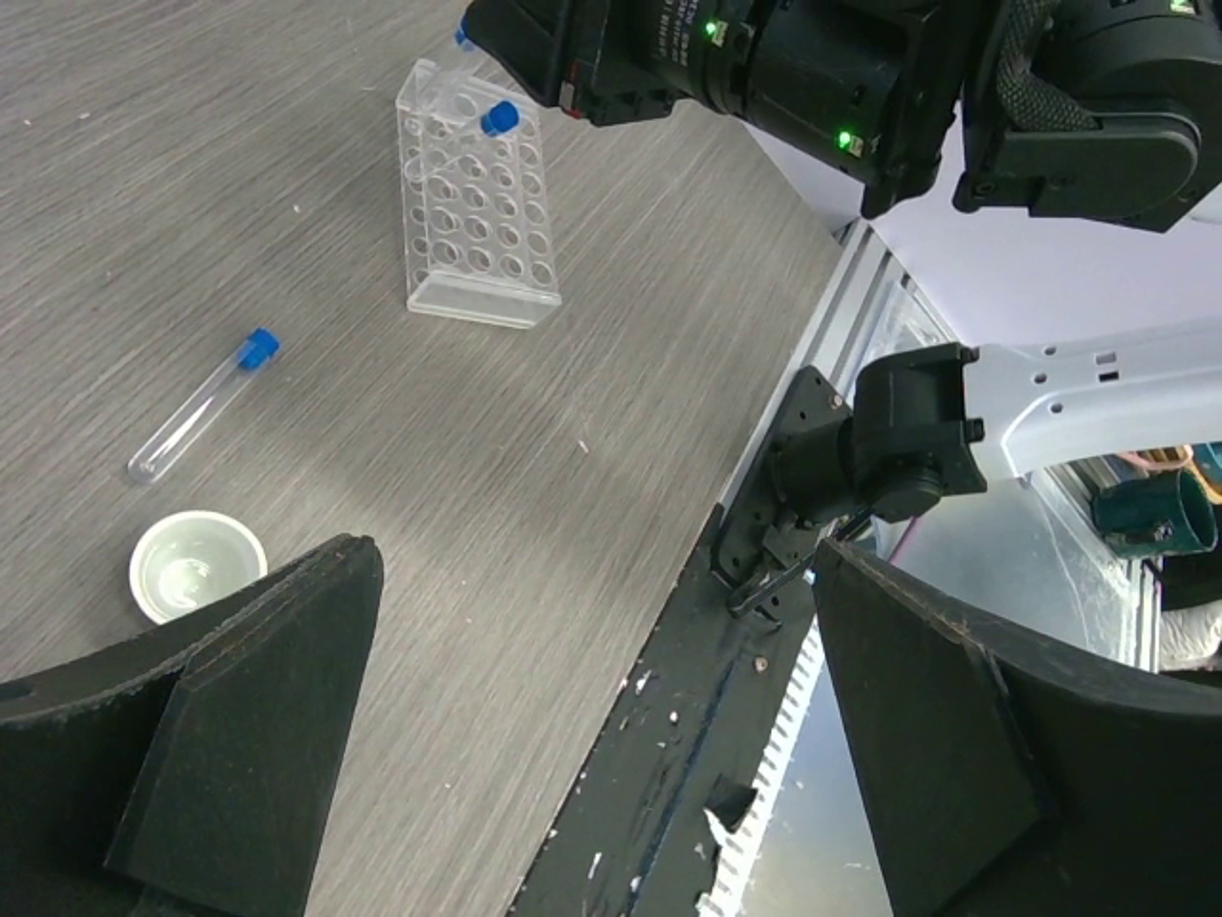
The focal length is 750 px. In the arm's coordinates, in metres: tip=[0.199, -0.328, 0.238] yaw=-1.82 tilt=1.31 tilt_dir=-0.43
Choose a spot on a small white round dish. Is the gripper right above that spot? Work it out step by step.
Small white round dish: at (197, 554)
Spot straight below the gripper: (309, 663)
Offset right in the picture ≈ -0.052 m
Offset up in the picture ≈ 0.035 m
Picture right, in the arm's axes = (cos(yaw), sin(yaw)) = (cos(-1.82), sin(-1.82)) = (-0.247, -0.969)
Picture up, in the arm's axes = (-sin(yaw), cos(yaw)) = (0.969, -0.247)
Move = offset right * picture right + offset up * picture up = -0.052 * (-0.247, -0.969) + 0.035 * (0.969, -0.247) = (0.047, 0.042) m
Goal = tip + move = (0.199, -0.328) + (0.047, 0.042) = (0.246, -0.286) m
Length of the move = sqrt(0.047^2 + 0.042^2) = 0.063 m
Lined up (within 0.02 m)? 0.063 >= 0.02, so no
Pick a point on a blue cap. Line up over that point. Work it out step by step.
Blue cap: at (260, 344)
Spot straight below the gripper: (309, 663)
Offset right in the picture ≈ -0.043 m
Offset up in the picture ≈ 0.134 m
Picture right, in the arm's axes = (cos(yaw), sin(yaw)) = (cos(-1.82), sin(-1.82)) = (-0.247, -0.969)
Picture up, in the arm's axes = (-sin(yaw), cos(yaw)) = (0.969, -0.247)
Move = offset right * picture right + offset up * picture up = -0.043 * (-0.247, -0.969) + 0.134 * (0.969, -0.247) = (0.140, 0.009) m
Goal = tip + move = (0.199, -0.328) + (0.140, 0.009) = (0.339, -0.319) m
Length of the move = sqrt(0.140^2 + 0.009^2) = 0.140 m
Lined up before moving (within 0.02 m)? 0.140 >= 0.02, so no
